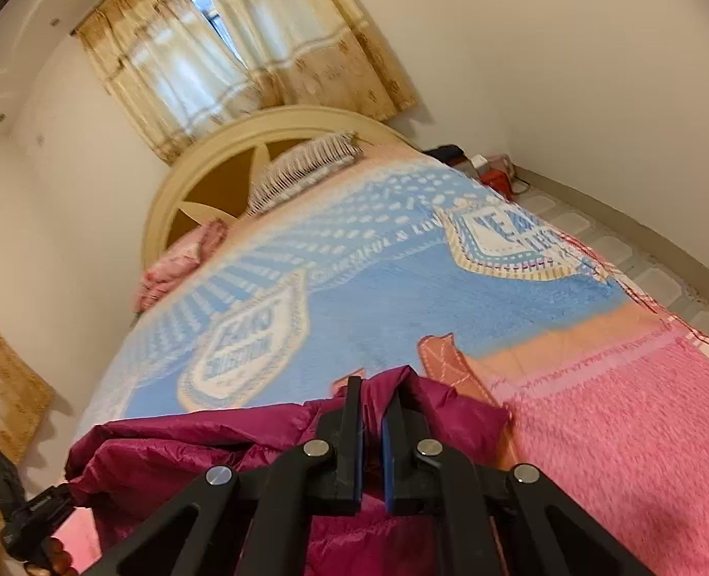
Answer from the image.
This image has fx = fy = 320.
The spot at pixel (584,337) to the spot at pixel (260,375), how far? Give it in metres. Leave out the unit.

0.430

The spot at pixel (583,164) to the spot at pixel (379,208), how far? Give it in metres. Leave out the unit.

1.041

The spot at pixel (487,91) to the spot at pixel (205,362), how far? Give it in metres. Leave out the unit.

1.853

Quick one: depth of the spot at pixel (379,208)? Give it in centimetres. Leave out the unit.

73.1

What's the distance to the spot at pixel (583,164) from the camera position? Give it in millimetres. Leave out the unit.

1032

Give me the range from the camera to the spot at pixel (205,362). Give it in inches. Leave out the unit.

22.7

